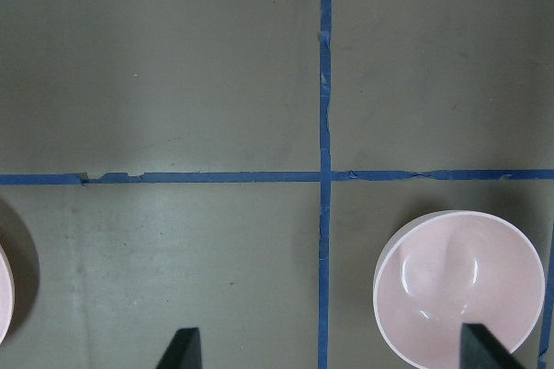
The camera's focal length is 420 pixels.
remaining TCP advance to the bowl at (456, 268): 26.4 cm
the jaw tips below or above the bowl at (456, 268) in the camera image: below
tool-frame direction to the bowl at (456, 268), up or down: down
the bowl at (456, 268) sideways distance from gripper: right: 14.8 cm
